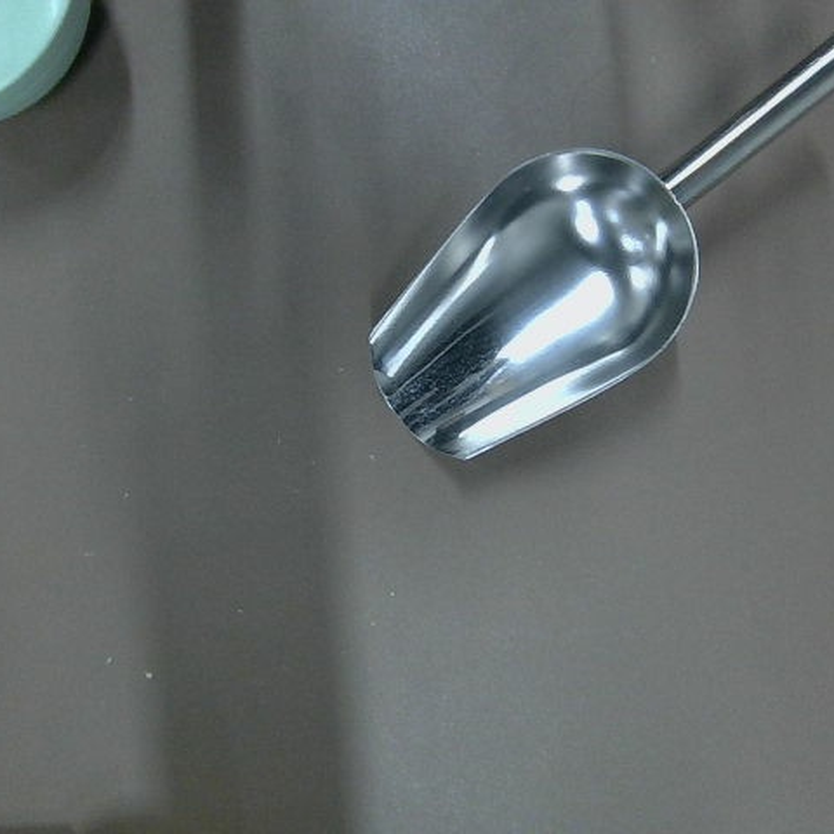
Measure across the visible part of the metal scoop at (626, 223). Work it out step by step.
Physical size ≈ 8.1 cm
Endpoints: (556, 153), (694, 290)
Apparent size = √((694 − 556)² + (290 − 153)²) = 194 px
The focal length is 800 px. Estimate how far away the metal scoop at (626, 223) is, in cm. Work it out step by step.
Distance from the camera = focal length × physical size / apparent size = 800 × 8.1 / 194 = 33.4 cm
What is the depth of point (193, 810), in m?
0.369
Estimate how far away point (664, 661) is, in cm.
36.6
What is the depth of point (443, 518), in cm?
37.0
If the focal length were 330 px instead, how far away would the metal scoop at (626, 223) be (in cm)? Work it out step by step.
Distance from the camera = focal length × physical size / apparent size = 330 × 8.1 / 194 = 13.8 cm
